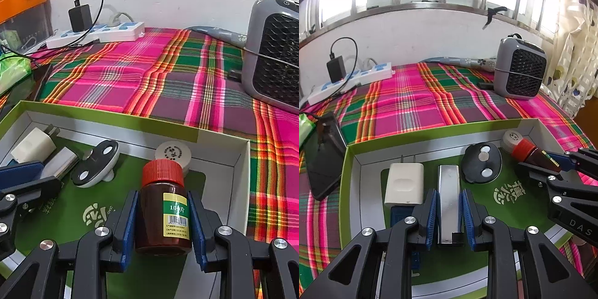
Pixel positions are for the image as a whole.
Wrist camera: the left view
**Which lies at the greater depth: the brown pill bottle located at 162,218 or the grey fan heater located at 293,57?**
That would be the grey fan heater.

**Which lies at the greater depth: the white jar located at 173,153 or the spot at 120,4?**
That would be the spot at 120,4.

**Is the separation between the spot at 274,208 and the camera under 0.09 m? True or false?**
false

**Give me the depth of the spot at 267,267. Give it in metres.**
The spot at 267,267 sits about 0.058 m away.

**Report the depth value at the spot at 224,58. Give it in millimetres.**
271 mm.

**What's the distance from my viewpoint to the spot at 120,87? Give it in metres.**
It's about 0.227 m away.

